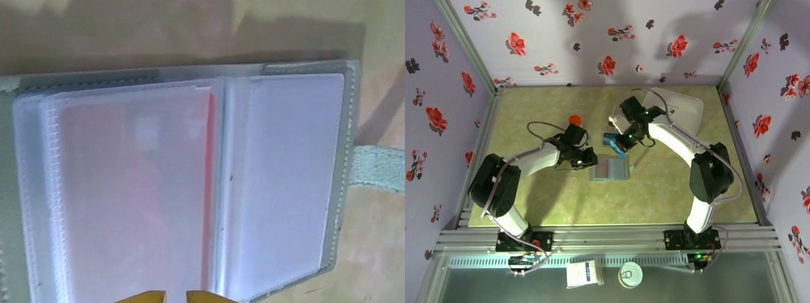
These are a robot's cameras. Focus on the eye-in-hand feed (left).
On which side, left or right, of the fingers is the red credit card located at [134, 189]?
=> Left.
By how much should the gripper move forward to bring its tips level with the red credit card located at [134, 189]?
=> Approx. 3.8 centimeters.
